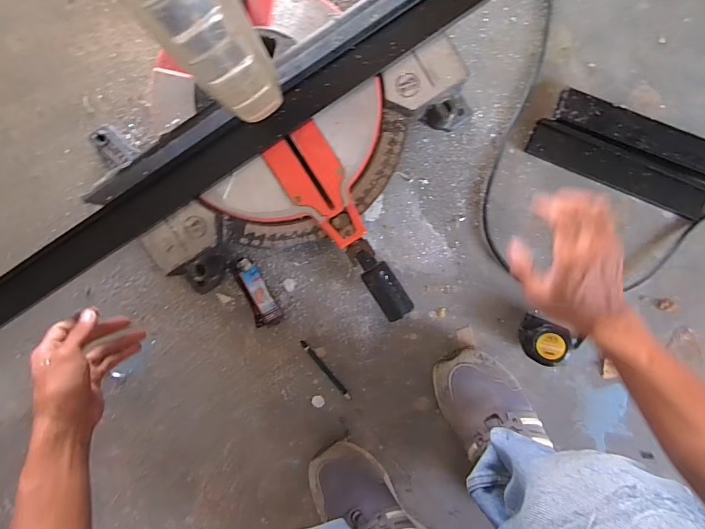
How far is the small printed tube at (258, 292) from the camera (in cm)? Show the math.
Edge pixels: (242, 257), (272, 324)
Real size across the line of sight ≈ 10.4 cm
Size in the image = √((272 − 242)² + (324 − 257)²) = 73 px
Focal length ≈ 400 px
Distance from the camera = focal length × real size ÷ size in the image = 400 × 10.4 ÷ 73 = 57.0 cm
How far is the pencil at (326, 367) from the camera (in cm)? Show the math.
Edge pixels: (300, 340), (350, 399)
Real size across the line of sight ≈ 11.1 cm
Size in the image = √((350 − 300)² + (399 − 340)²) = 77 px
Distance from the camera = focal length × real size ÷ size in the image = 400 × 11.1 ÷ 77 = 57.7 cm
